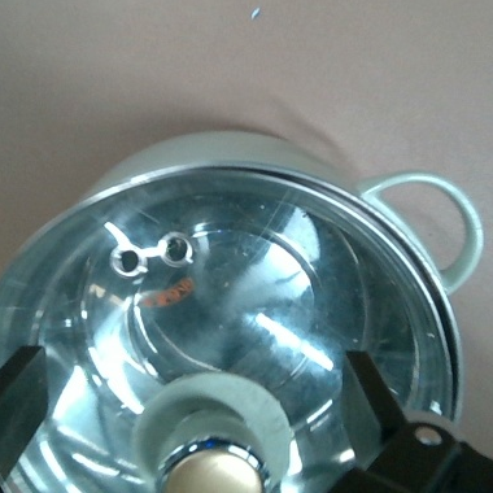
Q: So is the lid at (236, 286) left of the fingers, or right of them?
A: Right.
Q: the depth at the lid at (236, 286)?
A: 32.4 centimetres.
